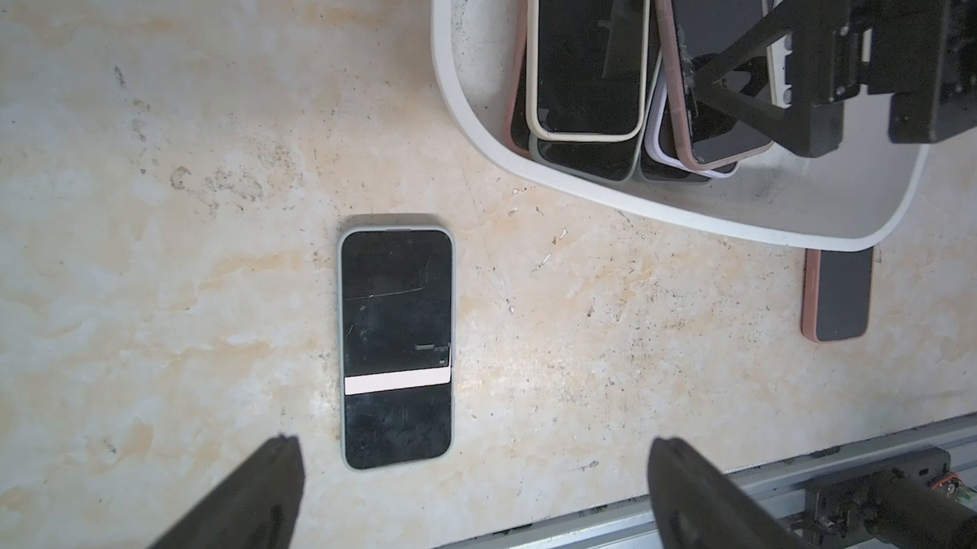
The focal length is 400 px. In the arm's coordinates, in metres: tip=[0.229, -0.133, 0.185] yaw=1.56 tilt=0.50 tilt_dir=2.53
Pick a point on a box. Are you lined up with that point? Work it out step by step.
Box: pixel (444, 28)
Spot straight below the gripper: (384, 289)
Offset right in the picture ≈ 0.022 m
Offset up in the picture ≈ 0.125 m
Picture right, in the arm's axes = (cos(yaw), sin(yaw)) = (cos(1.56), sin(1.56)) = (0.011, 1.000)
Picture up, in the arm's axes = (-sin(yaw), cos(yaw)) = (-1.000, 0.011)
Move = offset right * picture right + offset up * picture up = 0.022 * (0.011, 1.000) + 0.125 * (-1.000, 0.011) = (-0.125, 0.023) m
Goal = tip + move = (0.229, -0.133) + (-0.125, 0.023) = (0.104, -0.110) m
Length of the move = sqrt((-0.125)^2 + 0.023^2) = 0.127 m
Lined up (within 0.02 m)? 0.127 >= 0.02, so no
